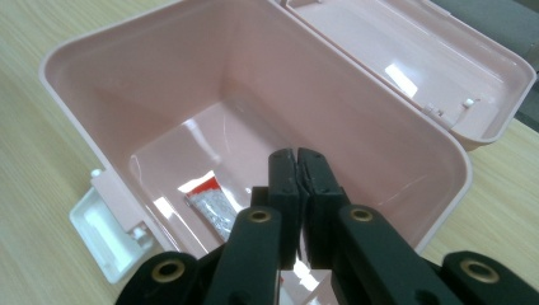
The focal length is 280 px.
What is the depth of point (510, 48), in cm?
147.6
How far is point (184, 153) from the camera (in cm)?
27.4
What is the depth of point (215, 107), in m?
0.304
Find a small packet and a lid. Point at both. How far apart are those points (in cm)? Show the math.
Small packet: at (206, 198), depth ≈ 25.4 cm
Lid: at (460, 78), depth ≈ 25.1 cm
Gap across the image ≈ 25.8 cm
Depth gap = 25.4 - 25.1 = 0.3 cm
Distance = sqrt(gap across the image^2 + depth gap^2) = sqrt(25.8^2 + 0.3^2) = 25.8 cm
